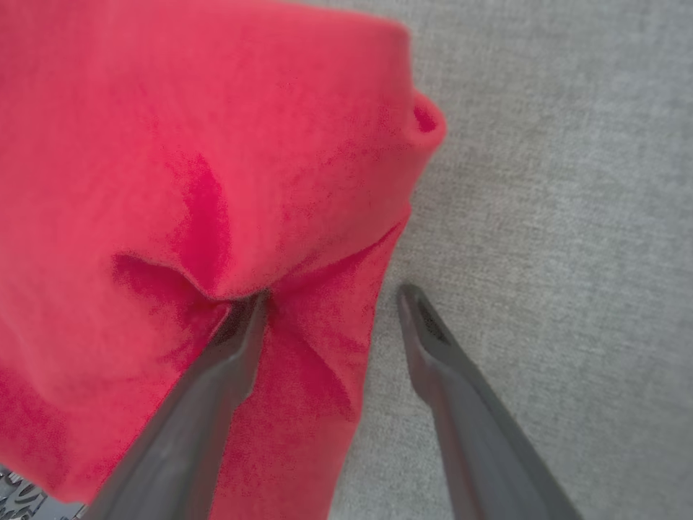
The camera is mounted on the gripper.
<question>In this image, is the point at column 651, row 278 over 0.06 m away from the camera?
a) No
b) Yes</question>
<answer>b</answer>
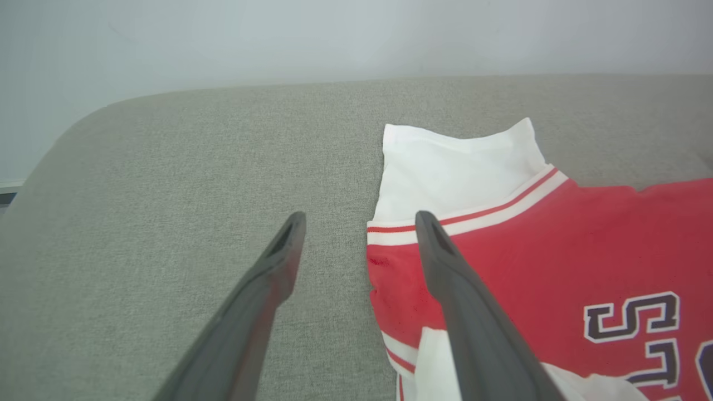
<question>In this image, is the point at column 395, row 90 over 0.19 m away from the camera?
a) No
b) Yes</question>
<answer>b</answer>
